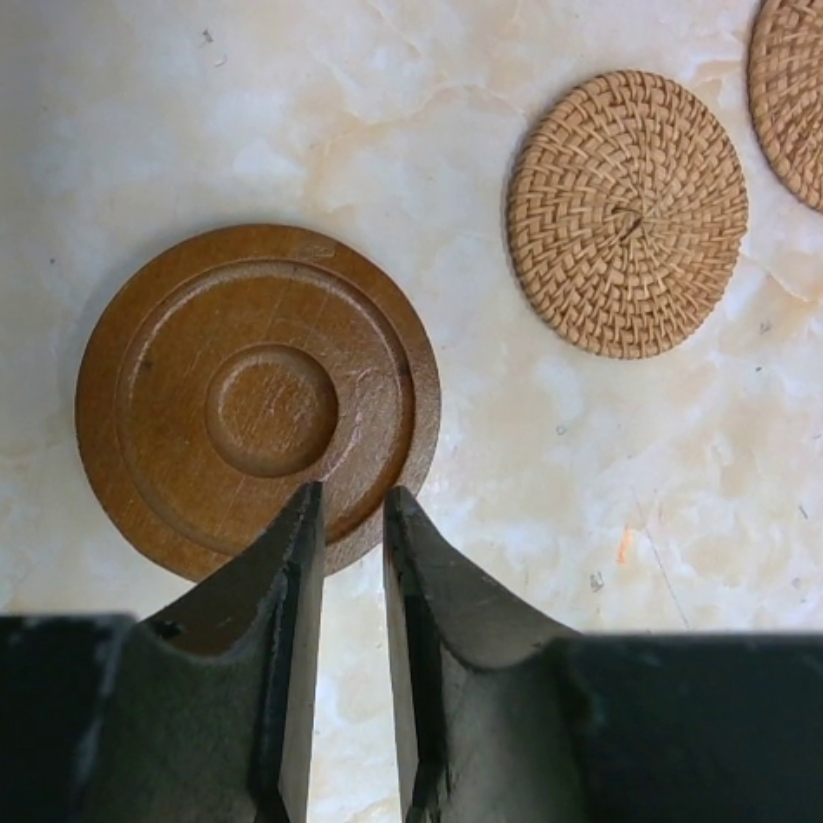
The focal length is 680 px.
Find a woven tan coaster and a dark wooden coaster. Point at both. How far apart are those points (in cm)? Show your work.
Woven tan coaster: pixel (628, 207), depth ≈ 23.6 cm
Dark wooden coaster: pixel (259, 364), depth ≈ 20.2 cm
Difference in the image plane ≈ 13.7 cm
Depth difference = 23.6 - 20.2 = 3.4 cm
Distance = sqrt(difference in the image plane^2 + depth difference^2) = sqrt(13.7^2 + 3.4^2) = 14.1 cm
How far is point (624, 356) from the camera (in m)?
0.242
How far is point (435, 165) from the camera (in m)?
0.218
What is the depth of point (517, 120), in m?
0.224
